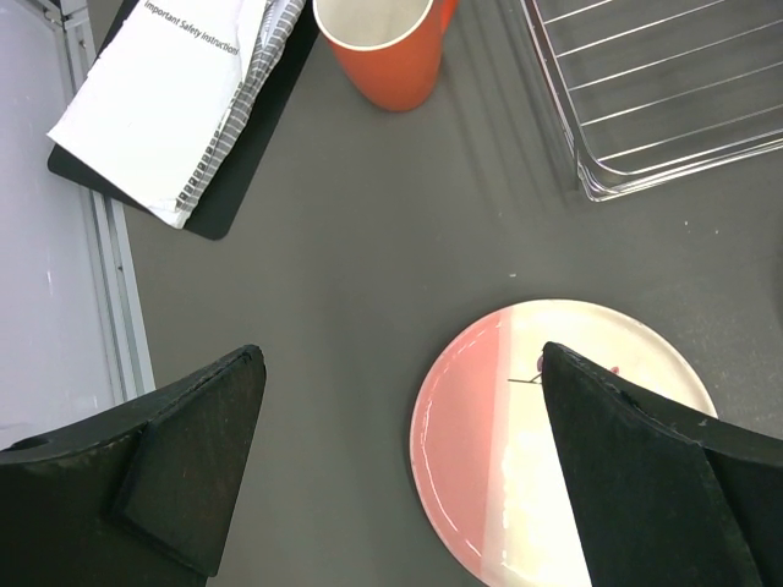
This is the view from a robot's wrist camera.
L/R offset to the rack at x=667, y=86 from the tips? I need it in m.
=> 0.204 m to the right.
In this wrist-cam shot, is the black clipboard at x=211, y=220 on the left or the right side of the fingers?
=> Left.
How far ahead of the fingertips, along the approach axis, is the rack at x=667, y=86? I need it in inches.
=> 10.9 in.
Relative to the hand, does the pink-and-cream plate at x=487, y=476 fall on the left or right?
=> Right.
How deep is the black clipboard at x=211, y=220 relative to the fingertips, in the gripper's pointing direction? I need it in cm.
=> 23.9 cm.
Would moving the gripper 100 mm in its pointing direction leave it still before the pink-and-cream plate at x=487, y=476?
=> No.
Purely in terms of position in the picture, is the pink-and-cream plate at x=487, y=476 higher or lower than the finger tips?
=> Lower.
